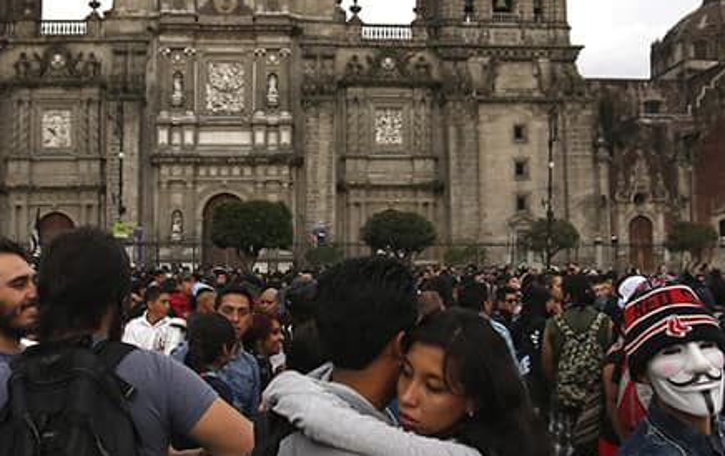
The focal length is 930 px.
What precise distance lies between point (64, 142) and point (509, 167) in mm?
20860

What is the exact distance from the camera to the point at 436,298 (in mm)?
7110

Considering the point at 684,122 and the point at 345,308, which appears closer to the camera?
the point at 345,308

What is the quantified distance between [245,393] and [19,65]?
1636 inches

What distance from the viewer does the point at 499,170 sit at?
43.8 metres

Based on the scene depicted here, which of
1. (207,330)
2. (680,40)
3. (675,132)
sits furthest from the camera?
(680,40)

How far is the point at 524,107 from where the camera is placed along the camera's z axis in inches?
1732

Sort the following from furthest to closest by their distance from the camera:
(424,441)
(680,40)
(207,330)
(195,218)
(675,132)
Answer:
(680,40)
(675,132)
(195,218)
(207,330)
(424,441)

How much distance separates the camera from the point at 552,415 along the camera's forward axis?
8.18 meters

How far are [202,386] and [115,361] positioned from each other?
0.28 metres

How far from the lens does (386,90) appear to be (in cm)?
4385

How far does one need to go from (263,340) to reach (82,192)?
38.2 metres

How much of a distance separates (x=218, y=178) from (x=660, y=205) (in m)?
21.1

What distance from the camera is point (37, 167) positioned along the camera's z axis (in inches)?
1692

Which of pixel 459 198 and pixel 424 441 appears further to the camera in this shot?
pixel 459 198

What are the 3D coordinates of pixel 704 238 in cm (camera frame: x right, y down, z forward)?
(1542, 47, 4215)

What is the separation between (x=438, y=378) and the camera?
2.27 m

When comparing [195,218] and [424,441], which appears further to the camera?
[195,218]

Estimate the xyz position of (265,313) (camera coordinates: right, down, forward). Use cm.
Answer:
(-72, 63, 686)

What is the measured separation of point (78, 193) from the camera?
4293 centimetres

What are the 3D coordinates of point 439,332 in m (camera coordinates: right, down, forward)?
(0.19, 0.26, 2.30)

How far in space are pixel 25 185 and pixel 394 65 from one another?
18.1 meters

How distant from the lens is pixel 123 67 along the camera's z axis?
44.0 m
